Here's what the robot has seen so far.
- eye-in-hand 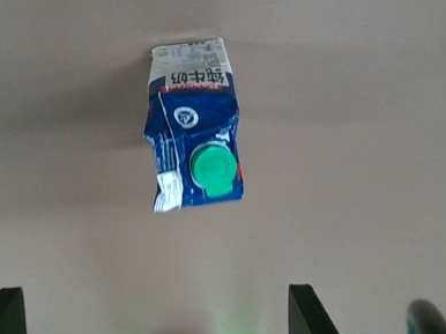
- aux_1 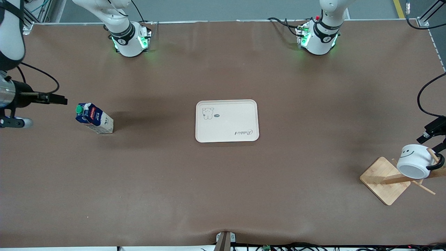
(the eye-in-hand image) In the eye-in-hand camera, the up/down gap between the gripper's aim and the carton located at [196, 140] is 3.6 cm up.
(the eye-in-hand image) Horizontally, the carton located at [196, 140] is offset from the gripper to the right.
